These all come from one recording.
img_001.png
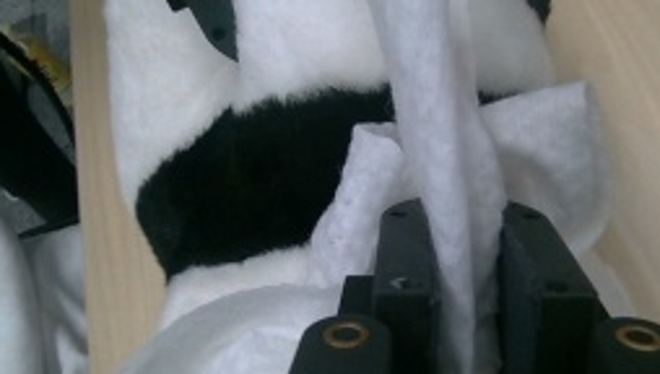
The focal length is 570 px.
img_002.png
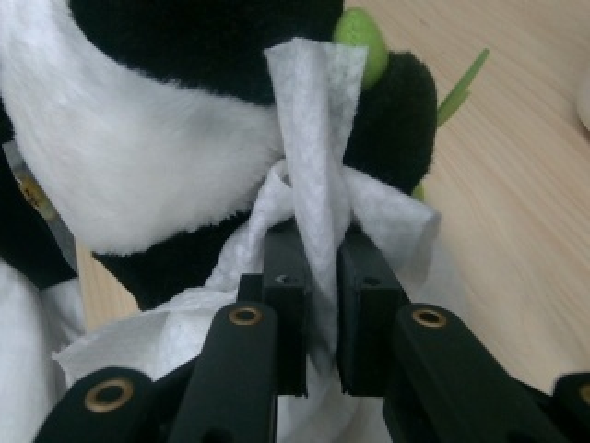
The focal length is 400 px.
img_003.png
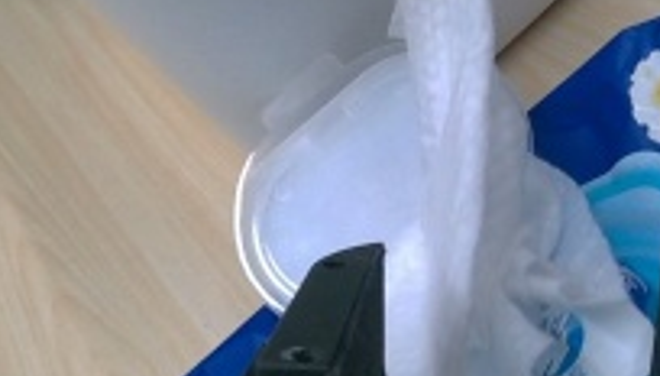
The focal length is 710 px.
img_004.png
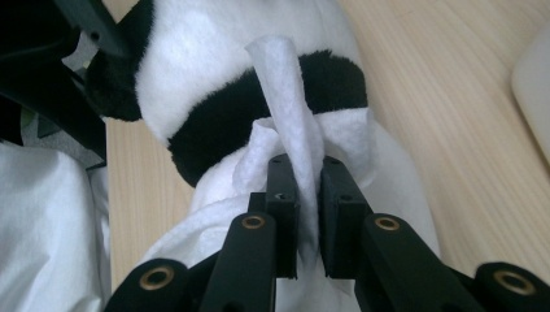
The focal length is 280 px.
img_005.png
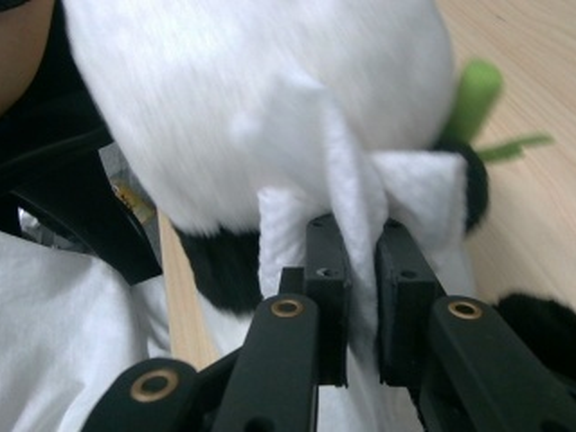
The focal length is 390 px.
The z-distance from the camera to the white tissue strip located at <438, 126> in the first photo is 8.6 cm.
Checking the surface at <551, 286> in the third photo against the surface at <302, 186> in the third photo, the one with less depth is the surface at <551, 286> in the third photo.
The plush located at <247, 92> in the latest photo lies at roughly 9.3 cm from the camera.
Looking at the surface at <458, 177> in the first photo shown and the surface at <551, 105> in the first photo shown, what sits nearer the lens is the surface at <458, 177> in the first photo shown.
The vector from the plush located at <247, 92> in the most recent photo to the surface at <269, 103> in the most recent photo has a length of 0.9 cm.
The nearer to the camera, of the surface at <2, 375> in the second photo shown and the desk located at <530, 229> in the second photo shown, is the desk located at <530, 229> in the second photo shown.
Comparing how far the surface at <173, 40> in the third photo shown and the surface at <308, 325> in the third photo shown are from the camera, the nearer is the surface at <308, 325> in the third photo shown.
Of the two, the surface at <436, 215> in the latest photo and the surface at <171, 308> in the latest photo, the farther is the surface at <171, 308> in the latest photo.
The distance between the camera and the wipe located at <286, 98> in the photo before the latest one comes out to 8.6 cm.
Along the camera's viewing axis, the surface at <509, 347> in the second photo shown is 21.6 cm out.
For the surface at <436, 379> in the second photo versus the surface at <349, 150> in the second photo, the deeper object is the surface at <349, 150> in the second photo.
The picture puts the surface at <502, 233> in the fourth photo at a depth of 19.0 cm.
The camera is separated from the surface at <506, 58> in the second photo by 32.4 cm.
